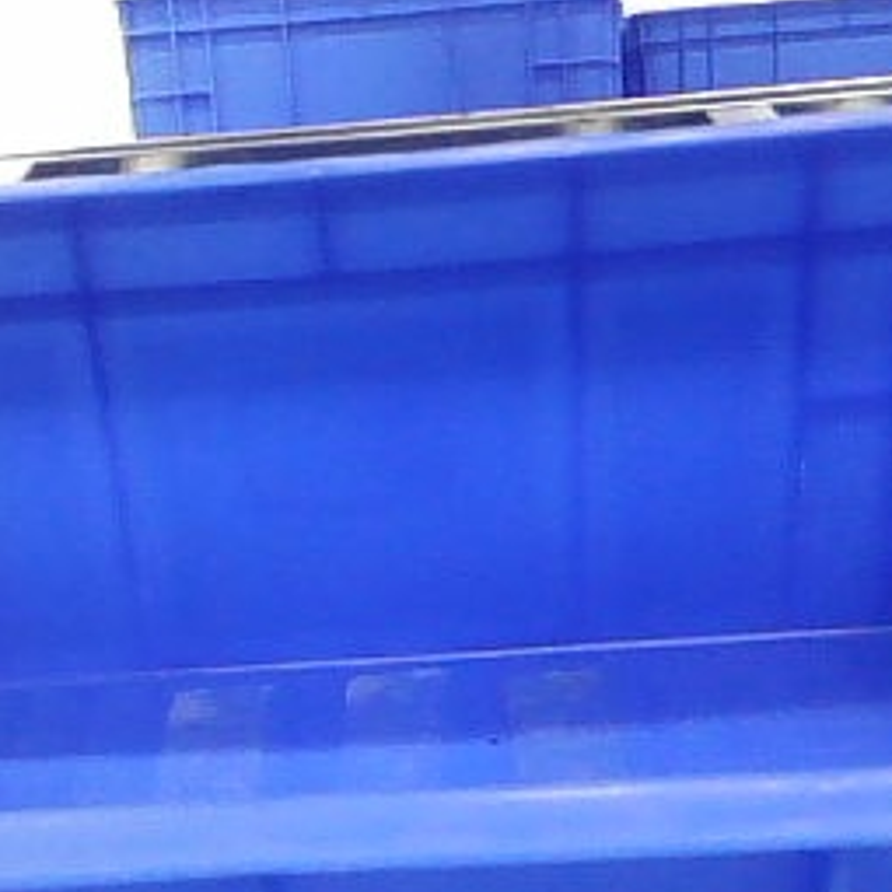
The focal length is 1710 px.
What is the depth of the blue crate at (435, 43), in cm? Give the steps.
Real size: about 39.2 cm
Edge pixels: (132, 68), (616, 27)
Size in pixels = sqrt((616 - 132)^2 + (68 - 27)^2) = 486 px
Distance = focal length * real size / size in pixels = 1710 * 39.2 / 486 = 137.9 cm
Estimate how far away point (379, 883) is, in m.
0.201
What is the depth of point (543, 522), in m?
0.511
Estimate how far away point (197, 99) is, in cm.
140.5
